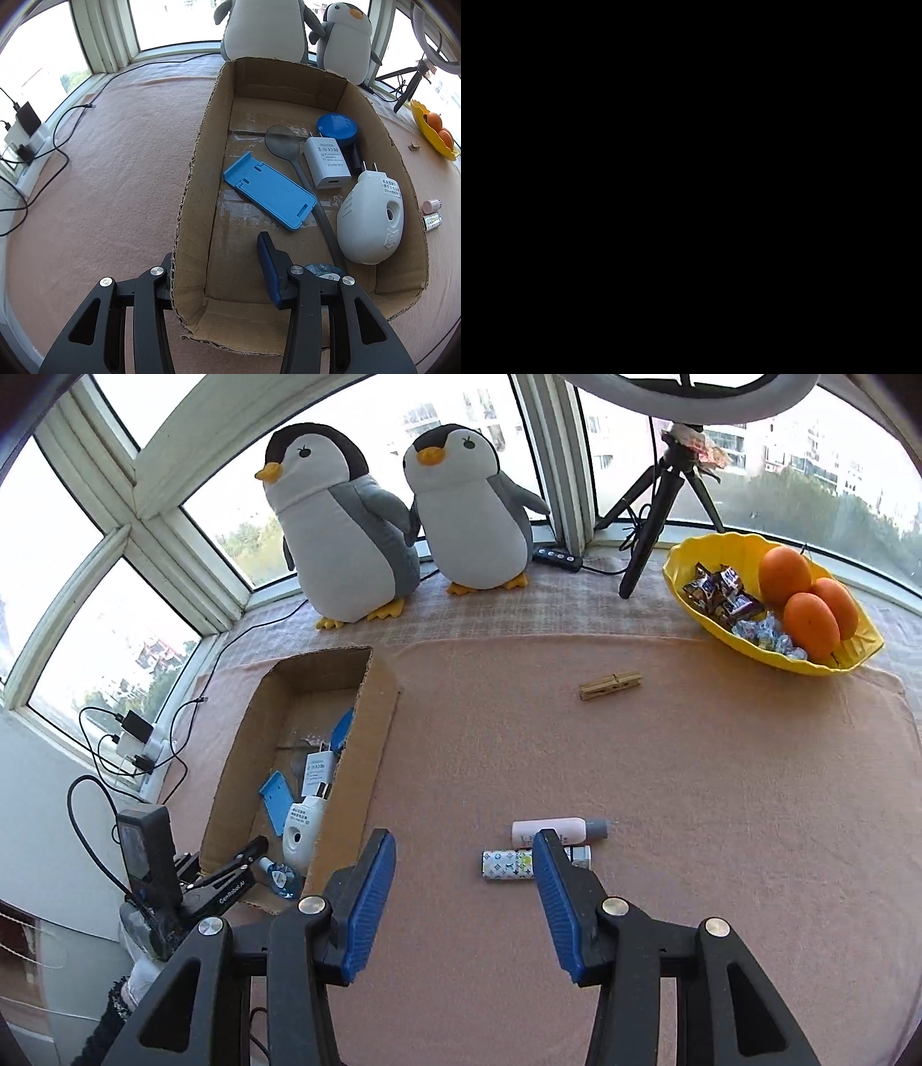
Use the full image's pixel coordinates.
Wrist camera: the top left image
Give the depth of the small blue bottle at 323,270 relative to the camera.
10.3 cm

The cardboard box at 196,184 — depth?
9.5 cm

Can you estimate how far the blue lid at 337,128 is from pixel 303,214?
11.1 cm

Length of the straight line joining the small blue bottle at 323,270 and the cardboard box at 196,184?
10.5 cm

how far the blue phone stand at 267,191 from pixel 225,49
31.3 cm

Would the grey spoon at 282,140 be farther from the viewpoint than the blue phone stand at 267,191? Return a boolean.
true

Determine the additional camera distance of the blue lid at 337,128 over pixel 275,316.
6.3 cm

